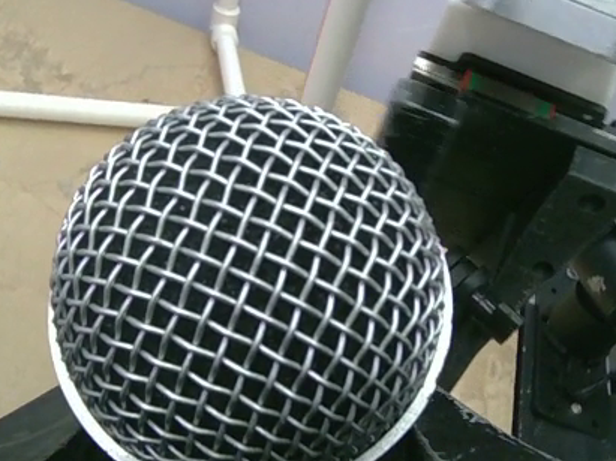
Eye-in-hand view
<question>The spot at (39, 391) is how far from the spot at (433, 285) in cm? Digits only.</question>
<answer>45.2</answer>
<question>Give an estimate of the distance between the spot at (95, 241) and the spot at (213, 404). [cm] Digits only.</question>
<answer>2.3</answer>
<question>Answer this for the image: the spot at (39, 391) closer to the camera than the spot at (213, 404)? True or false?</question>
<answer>False</answer>
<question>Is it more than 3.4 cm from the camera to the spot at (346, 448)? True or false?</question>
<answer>True</answer>
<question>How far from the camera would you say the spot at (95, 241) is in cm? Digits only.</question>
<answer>7.4</answer>
